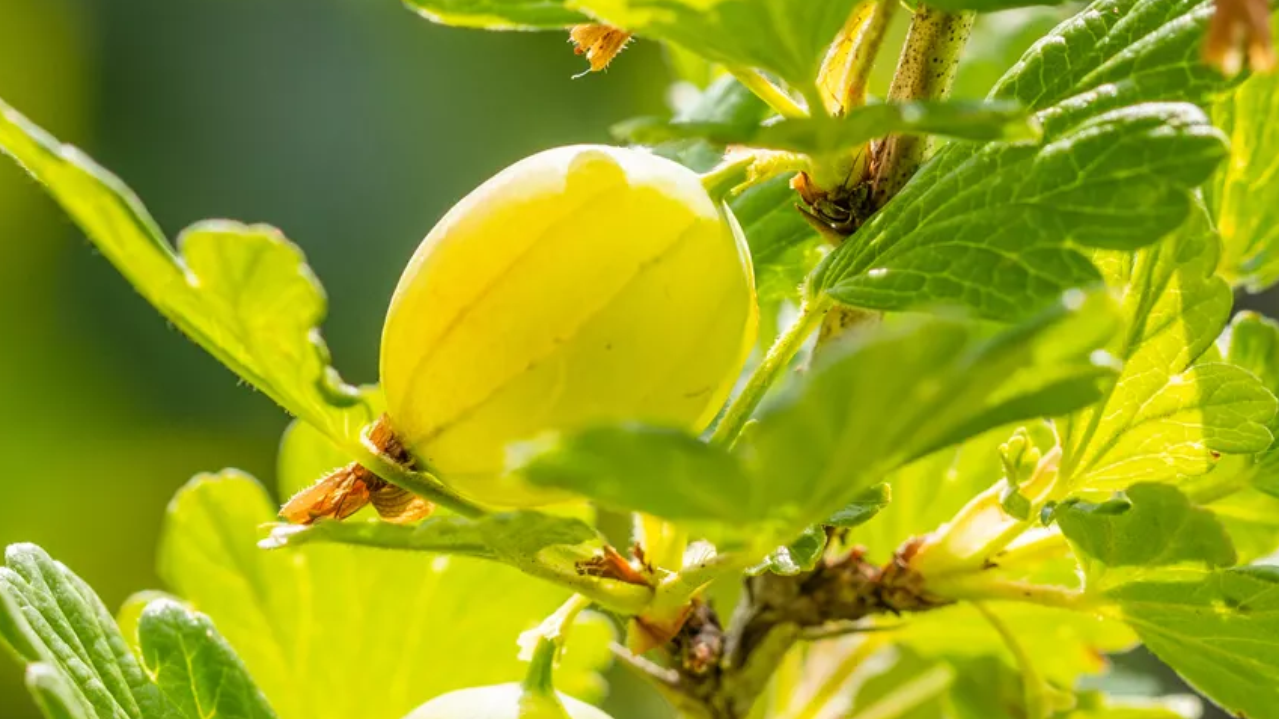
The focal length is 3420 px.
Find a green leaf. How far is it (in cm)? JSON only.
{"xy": [844, 422], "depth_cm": 16.3}
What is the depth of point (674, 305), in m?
0.181
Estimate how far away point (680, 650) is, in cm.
20.6
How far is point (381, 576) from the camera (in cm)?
22.5
